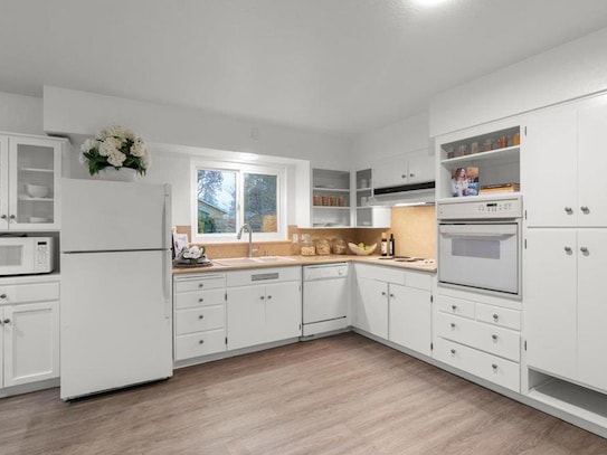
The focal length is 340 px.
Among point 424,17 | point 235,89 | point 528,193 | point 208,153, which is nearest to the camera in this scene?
point 424,17

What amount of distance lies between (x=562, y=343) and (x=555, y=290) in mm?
342

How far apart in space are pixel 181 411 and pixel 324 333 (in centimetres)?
191

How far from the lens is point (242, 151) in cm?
360

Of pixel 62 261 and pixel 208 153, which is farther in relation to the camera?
pixel 208 153

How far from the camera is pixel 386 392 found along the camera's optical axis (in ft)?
8.55

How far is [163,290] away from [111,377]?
75 centimetres

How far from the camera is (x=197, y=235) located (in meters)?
3.83

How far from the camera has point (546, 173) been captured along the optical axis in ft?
7.49

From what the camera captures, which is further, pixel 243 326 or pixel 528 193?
pixel 243 326

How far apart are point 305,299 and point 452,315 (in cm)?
148

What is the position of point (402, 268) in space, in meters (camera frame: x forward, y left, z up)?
(3.31, -0.96, -0.40)

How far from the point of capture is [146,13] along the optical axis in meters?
1.82

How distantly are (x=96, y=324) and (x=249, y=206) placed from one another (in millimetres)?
2173

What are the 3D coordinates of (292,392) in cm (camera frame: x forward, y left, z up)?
(260, 9, -128)

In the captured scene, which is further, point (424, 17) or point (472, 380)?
point (472, 380)

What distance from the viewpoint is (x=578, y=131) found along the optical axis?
2135mm

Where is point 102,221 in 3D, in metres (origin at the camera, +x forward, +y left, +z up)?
(2.53, 1.54, 0.04)

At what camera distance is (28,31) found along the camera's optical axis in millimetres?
1965

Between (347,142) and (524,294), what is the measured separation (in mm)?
2821

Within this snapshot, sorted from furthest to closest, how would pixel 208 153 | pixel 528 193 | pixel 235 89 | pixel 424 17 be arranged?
pixel 208 153, pixel 235 89, pixel 528 193, pixel 424 17

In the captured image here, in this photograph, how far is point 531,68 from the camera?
7.74ft

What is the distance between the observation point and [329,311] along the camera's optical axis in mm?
3834
